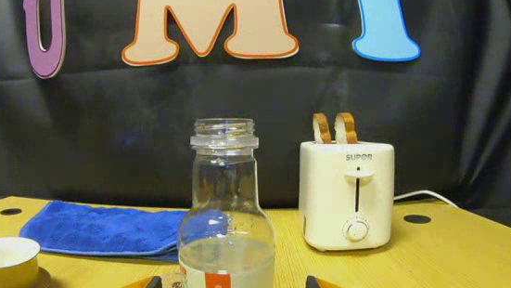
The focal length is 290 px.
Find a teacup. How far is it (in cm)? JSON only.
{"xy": [2, 252], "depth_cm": 22.0}
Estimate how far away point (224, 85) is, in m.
0.60
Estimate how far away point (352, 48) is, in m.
0.57
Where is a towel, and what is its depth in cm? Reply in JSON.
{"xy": [76, 229], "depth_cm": 40.3}
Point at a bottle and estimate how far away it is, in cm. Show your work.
Pixel: (224, 231)
Endpoints: (178, 243), (274, 243)
Apparent size = 274 − 178 = 96 px
Physical size ≈ 5.6 cm
Depth = focal length × physical size / apparent size = 290 × 5.6 / 96 = 16.9 cm
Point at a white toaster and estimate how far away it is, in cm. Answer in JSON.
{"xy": [348, 171], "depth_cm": 37.3}
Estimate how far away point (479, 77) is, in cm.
54.4
